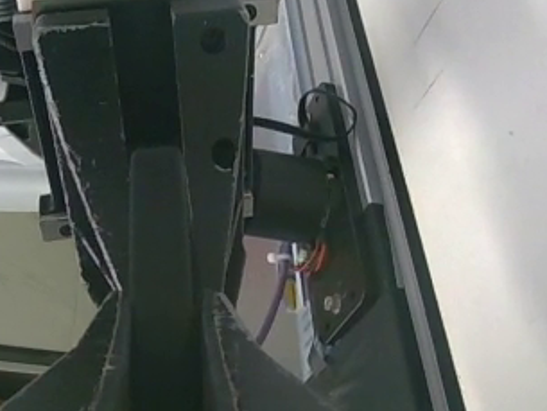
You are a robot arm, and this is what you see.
For the surface at [235, 128] versus the surface at [503, 304], the deeper object is the surface at [503, 304].
Of the surface at [47, 29] and the surface at [311, 63], the one farther from the camera is the surface at [311, 63].
The depth at the surface at [138, 359] is 12 cm.
Judging by eye, the surface at [355, 250] is 45 cm from the camera.
From the surface at [503, 304] to the surface at [138, 359] it is 24 cm.
In this image, the depth of the surface at [544, 257] is roughly 31 cm.
The direct distance between the surface at [355, 250] and the surface at [47, 29] works out to 30 cm.
distance from the surface at [235, 128] to the surface at [311, 63] is roughly 42 cm
